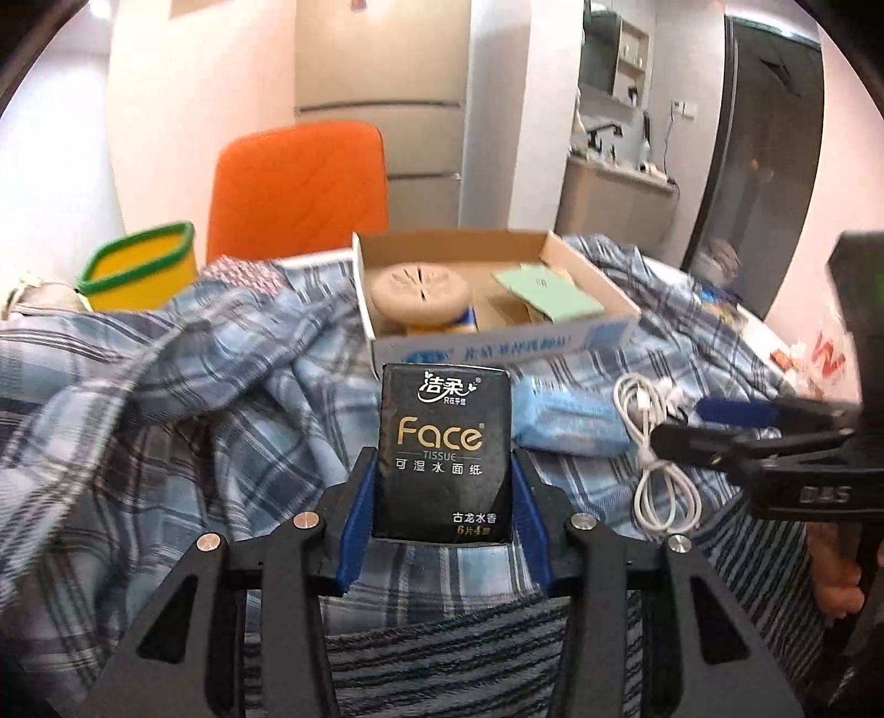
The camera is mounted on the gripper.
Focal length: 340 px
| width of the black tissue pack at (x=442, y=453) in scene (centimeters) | 4 |
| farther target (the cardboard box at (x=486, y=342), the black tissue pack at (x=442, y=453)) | cardboard box |
